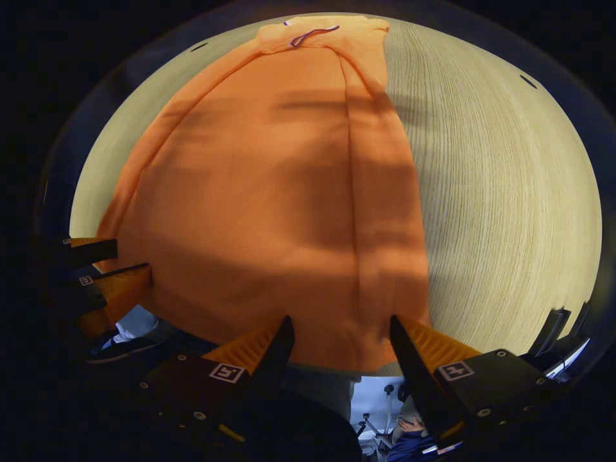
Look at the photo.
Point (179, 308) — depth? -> I'd estimate 14.2 centimetres.
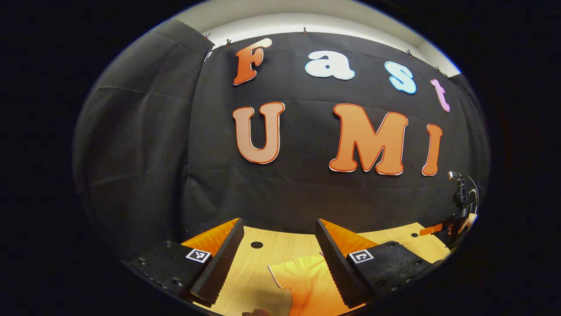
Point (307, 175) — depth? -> I'd estimate 60.3 centimetres.
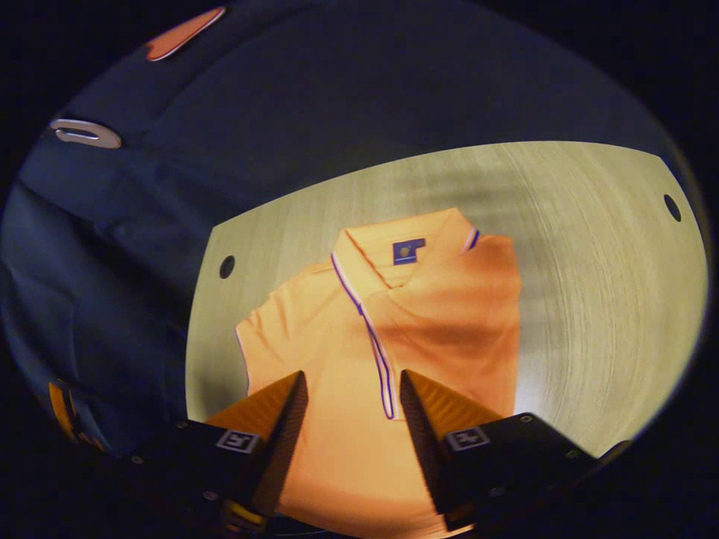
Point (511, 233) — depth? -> I'd estimate 21.7 centimetres.
